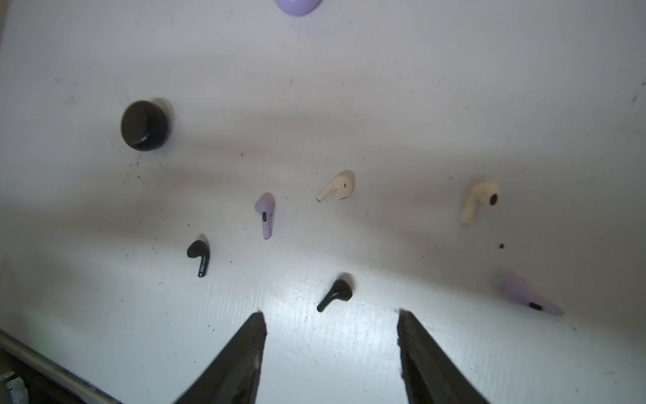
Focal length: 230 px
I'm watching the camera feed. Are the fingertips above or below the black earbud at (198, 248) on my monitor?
below
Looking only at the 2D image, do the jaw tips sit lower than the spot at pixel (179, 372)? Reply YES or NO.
NO
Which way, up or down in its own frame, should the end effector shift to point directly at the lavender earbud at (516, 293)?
down
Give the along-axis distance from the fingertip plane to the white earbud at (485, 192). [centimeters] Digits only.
7.0
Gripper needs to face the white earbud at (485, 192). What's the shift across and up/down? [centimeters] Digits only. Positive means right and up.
(10.2, 2.3)
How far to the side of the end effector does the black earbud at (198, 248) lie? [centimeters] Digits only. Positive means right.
-12.1
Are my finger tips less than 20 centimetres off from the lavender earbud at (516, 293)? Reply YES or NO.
YES
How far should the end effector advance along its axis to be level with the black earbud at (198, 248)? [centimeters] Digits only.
10.7
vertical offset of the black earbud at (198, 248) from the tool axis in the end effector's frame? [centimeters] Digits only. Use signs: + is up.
-4.9
